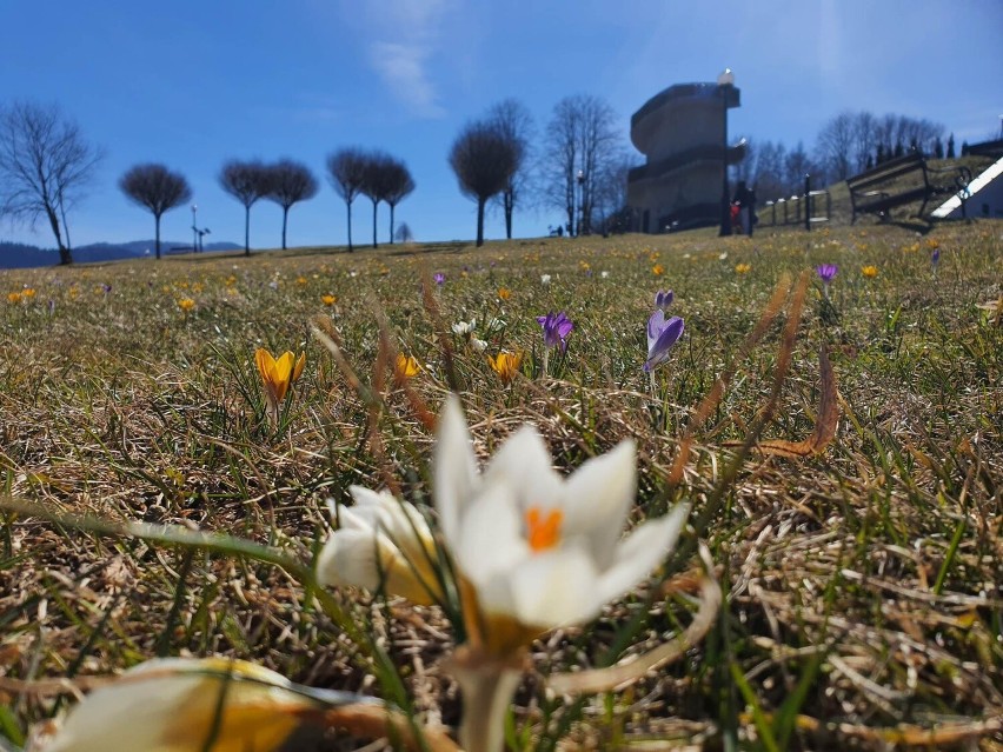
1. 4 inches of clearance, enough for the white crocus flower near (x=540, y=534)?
Yes
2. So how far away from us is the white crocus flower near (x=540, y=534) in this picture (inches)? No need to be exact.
7 inches
